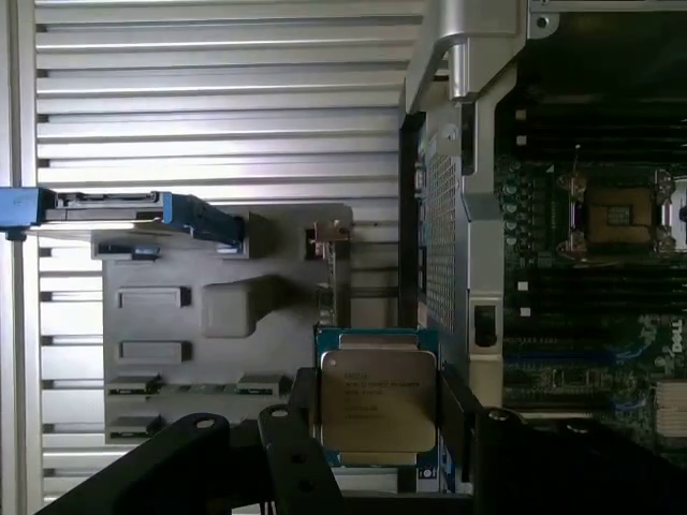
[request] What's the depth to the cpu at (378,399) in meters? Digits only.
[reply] 0.139
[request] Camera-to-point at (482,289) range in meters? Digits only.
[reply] 0.199
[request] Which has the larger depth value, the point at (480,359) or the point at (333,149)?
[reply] point at (333,149)
